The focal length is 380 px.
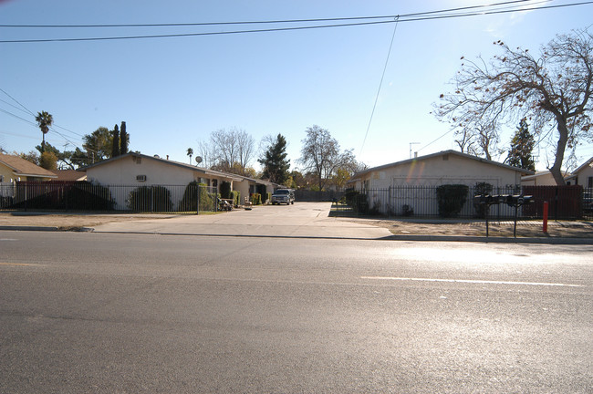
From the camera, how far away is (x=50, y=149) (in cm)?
7938

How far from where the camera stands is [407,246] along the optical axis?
1123 centimetres

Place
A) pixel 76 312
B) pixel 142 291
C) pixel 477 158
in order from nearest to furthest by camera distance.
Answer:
pixel 76 312 < pixel 142 291 < pixel 477 158

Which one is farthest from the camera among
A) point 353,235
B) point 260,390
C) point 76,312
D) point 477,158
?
point 477,158

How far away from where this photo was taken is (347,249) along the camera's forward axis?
34.3 ft

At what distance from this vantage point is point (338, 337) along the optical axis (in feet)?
13.4

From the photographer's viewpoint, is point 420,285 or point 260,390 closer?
point 260,390

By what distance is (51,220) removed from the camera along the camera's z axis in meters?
18.2

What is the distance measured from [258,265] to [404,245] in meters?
5.45

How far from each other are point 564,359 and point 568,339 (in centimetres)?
63

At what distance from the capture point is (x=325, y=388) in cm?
309

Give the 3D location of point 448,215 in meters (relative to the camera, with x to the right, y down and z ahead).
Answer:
(8.75, 1.08, 21.64)

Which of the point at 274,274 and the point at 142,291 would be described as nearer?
the point at 142,291

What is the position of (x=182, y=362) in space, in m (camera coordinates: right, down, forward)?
(-1.06, 1.55, 3.51)

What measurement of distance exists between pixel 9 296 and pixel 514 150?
2904 centimetres

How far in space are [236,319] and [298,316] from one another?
77 cm

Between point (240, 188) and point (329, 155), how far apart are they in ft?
101

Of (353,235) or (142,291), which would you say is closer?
(142,291)

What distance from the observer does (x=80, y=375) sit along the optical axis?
3291 millimetres

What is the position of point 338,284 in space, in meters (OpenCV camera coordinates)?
(0.72, 1.47, 6.36)

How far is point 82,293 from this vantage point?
5.65 metres

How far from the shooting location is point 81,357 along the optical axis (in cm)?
359

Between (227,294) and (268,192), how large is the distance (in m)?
47.5
